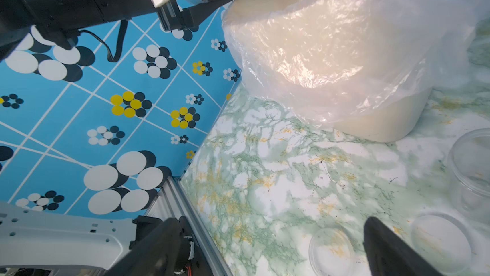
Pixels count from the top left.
tip-to-plastic bag at column 351, row 31 offset	5.7 cm to the right, 7.9 cm up, 8.1 cm forward
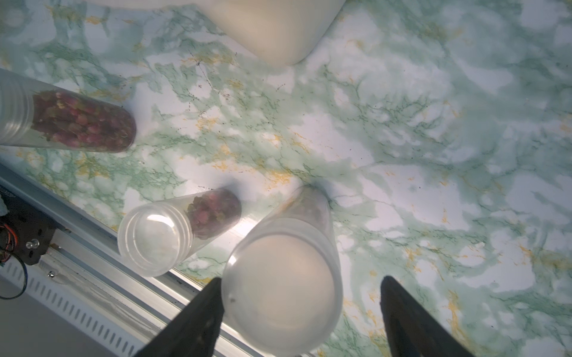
tip-to-tall jar at column 104, row 122 offset	23.5 cm to the left, 3.4 cm up, 17.6 cm forward
